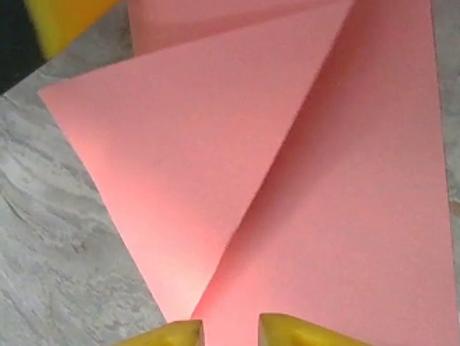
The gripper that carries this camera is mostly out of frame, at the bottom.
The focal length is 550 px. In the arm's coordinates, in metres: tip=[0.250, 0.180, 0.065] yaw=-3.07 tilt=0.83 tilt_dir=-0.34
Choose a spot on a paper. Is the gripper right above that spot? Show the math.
Paper: pixel (262, 154)
Spot straight below the gripper: (384, 262)
Offset right in the picture ≈ -0.028 m
Offset up in the picture ≈ 0.024 m
Picture right, in the arm's axes = (cos(yaw), sin(yaw)) = (cos(-3.07), sin(-3.07)) = (-0.997, -0.072)
Picture up, in the arm's axes = (-sin(yaw), cos(yaw)) = (0.072, -0.997)
Move = offset right × picture right + offset up × picture up = -0.028 × (-0.997, -0.072) + 0.024 × (0.072, -0.997) = (0.030, -0.022) m
Goal = tip + move = (0.250, 0.180) + (0.030, -0.022) = (0.280, 0.158) m
Length of the move = √(0.030² + (-0.022)²) = 0.037 m
Lined up (within 0.02 m)? 0.037 ≥ 0.02, so no
